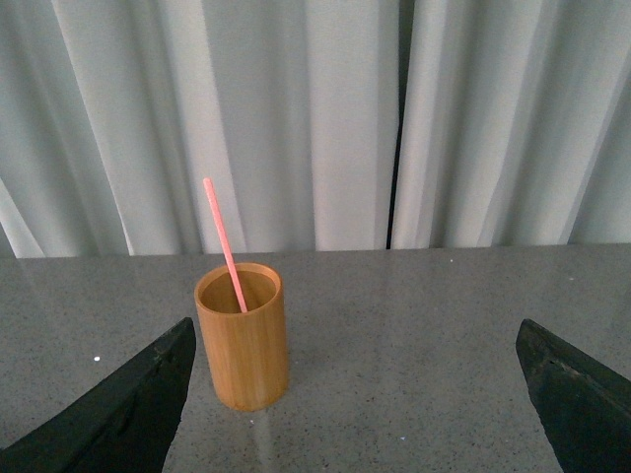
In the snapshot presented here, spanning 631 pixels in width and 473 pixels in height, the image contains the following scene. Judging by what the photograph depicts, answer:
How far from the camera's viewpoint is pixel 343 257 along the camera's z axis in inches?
25.49

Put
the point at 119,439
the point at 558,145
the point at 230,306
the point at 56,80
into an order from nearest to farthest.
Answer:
the point at 119,439, the point at 230,306, the point at 56,80, the point at 558,145

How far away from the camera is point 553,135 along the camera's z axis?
615mm

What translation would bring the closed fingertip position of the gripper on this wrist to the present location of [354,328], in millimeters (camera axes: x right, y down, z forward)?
(41, 90, 404)

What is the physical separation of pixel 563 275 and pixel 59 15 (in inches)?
30.27

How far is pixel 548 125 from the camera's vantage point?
614 mm

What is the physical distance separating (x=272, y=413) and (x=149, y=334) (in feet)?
0.669

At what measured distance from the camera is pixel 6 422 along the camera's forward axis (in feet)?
1.289

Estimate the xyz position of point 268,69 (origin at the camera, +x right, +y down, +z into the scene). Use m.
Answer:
(-0.065, -0.235, 0.534)

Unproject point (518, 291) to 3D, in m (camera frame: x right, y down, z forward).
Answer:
(0.293, 0.073, 0.567)

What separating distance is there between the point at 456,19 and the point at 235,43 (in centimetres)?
28.3

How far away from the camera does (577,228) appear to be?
70.6 cm

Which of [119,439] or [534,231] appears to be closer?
[119,439]

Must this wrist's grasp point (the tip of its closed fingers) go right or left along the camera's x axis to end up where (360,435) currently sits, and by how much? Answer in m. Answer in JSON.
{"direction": "right", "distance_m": 0.035}

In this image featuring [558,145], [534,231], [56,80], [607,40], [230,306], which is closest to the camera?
[230,306]

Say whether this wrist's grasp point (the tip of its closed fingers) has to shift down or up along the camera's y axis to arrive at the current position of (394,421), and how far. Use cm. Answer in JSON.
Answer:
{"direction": "down", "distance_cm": 15.6}

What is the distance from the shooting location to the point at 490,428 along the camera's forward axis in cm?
38.0

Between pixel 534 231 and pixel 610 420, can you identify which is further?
pixel 534 231

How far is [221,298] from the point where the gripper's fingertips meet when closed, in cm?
31.5

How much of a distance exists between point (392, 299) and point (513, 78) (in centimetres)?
34.2

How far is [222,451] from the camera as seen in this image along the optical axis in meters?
0.362

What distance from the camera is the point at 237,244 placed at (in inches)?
25.99

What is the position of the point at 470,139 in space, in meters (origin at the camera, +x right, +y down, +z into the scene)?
(0.238, -0.157, 0.601)

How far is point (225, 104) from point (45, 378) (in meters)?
0.395

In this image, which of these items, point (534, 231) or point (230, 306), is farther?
point (534, 231)

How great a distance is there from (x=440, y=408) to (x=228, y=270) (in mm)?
258

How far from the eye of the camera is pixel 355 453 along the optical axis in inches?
14.14
